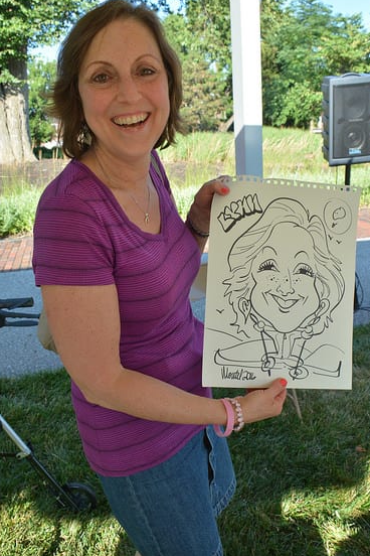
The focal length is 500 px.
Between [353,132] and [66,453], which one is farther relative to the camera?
[353,132]

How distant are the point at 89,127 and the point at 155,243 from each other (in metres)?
0.29

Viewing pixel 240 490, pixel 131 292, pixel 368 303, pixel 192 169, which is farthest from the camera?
pixel 192 169

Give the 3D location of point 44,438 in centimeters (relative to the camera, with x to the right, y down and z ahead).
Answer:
(-81, 93, 294)

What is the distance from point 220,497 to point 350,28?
25.0m

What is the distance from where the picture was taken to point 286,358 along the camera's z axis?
1.27 m

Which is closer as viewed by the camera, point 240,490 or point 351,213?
point 351,213

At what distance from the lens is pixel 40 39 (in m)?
15.1

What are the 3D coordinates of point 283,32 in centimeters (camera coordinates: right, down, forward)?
(537, -1341, 2744)

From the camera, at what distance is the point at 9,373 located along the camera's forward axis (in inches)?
156

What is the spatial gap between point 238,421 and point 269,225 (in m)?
0.48

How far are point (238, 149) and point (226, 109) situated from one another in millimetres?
24115

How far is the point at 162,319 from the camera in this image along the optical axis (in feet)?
3.73

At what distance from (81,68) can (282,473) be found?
2.22 meters

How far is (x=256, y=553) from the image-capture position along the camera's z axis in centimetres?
213

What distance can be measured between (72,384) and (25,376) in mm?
2753

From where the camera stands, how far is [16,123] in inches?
637

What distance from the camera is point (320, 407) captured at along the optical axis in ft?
10.5

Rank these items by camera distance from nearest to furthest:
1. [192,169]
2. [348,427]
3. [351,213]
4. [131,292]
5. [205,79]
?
[131,292], [351,213], [348,427], [192,169], [205,79]

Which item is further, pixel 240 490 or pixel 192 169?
pixel 192 169

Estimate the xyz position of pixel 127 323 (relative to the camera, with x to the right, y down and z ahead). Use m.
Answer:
(-0.13, 0.10, 1.09)

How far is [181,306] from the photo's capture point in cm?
123

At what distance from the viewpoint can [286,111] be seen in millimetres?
25001
